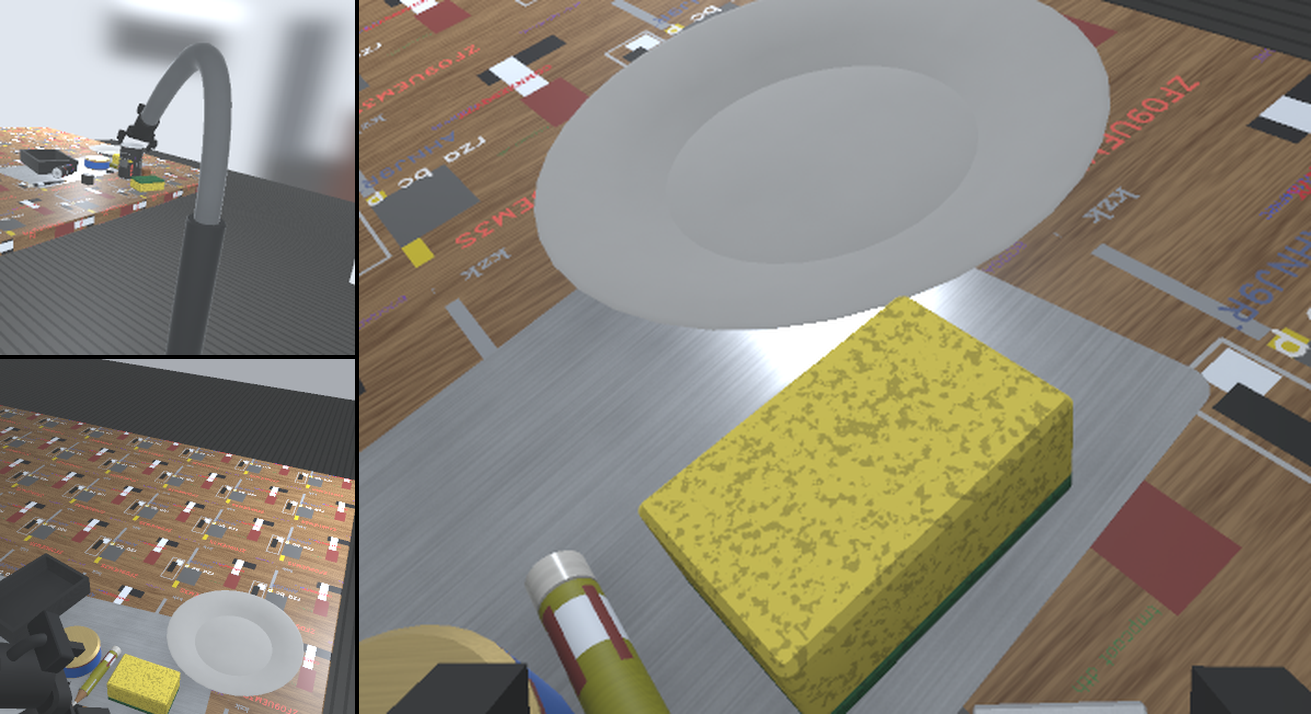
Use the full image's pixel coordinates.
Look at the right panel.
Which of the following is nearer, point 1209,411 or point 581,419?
point 1209,411

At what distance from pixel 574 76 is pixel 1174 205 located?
318 millimetres

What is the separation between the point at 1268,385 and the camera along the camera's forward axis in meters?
0.238

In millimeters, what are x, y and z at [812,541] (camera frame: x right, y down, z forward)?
(-5, 42, 191)

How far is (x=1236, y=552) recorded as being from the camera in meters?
0.209

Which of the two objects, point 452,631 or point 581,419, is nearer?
point 452,631

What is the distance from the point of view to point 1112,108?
13.25 inches

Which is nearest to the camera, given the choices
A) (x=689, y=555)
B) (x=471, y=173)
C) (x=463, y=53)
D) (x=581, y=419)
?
(x=689, y=555)

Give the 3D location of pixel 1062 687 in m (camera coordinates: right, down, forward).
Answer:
(0.053, 0.077, 0.197)

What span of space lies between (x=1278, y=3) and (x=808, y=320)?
6.631 feet

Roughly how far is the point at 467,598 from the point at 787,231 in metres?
0.167

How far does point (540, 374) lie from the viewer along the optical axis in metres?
0.303

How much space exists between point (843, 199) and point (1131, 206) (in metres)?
0.106

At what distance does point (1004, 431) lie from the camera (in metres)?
0.200

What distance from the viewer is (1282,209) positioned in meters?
0.282

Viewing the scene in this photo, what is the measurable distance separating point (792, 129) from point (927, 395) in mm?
194

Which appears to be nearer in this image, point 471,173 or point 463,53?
point 471,173

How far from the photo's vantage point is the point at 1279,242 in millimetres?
272

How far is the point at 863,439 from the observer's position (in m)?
0.206

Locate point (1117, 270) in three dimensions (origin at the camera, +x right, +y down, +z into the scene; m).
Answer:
(0.094, -0.029, 0.279)

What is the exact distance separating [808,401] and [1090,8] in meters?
0.275

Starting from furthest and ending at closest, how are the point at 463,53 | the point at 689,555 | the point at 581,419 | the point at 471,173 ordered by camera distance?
the point at 463,53 > the point at 471,173 > the point at 581,419 > the point at 689,555

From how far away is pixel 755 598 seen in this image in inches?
7.26
